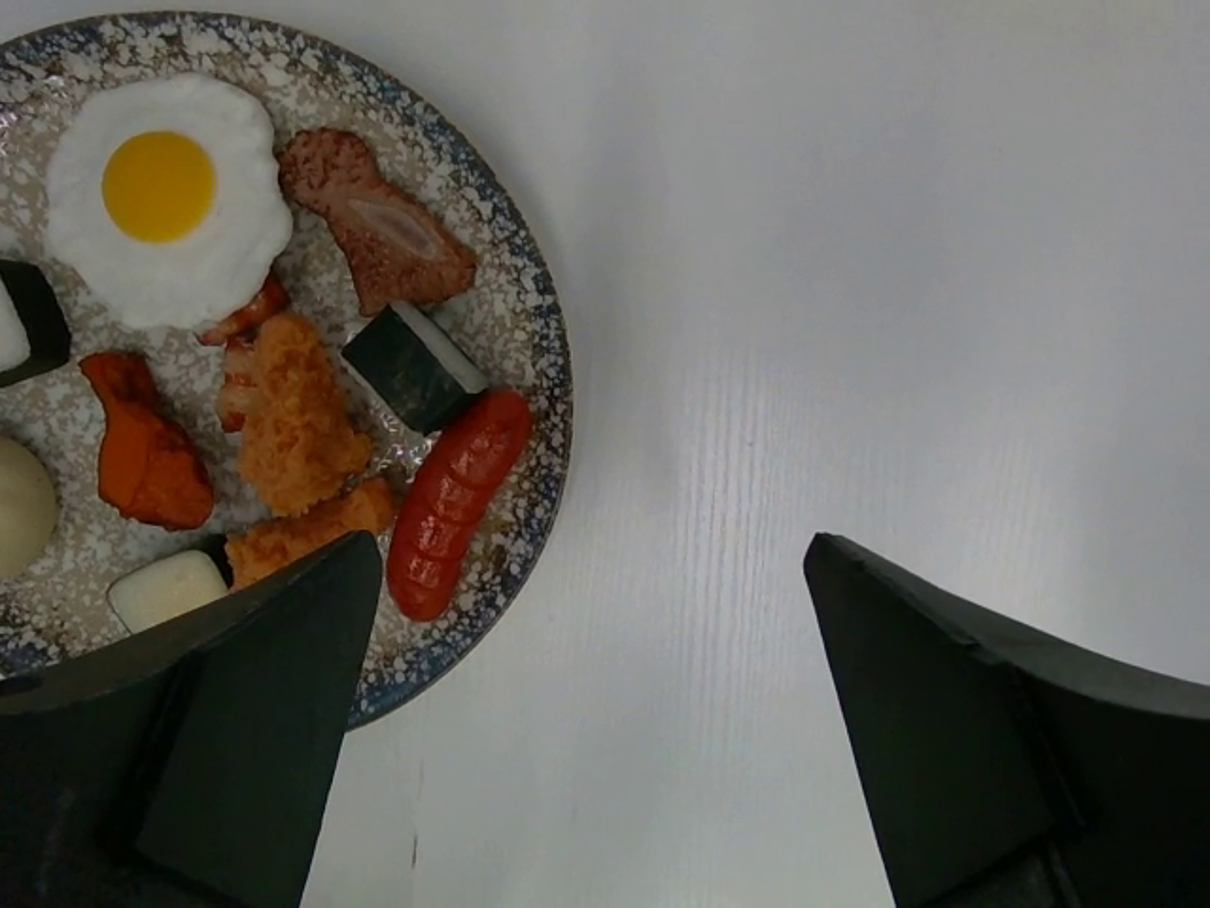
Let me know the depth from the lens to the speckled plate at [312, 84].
26.0 cm

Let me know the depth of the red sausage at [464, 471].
25.9 cm

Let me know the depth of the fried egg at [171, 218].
25.2 cm

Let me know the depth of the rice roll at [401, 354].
24.0 cm

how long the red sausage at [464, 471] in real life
9.0 cm

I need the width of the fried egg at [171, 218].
8.5 cm

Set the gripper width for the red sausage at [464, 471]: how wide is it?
2.7 cm

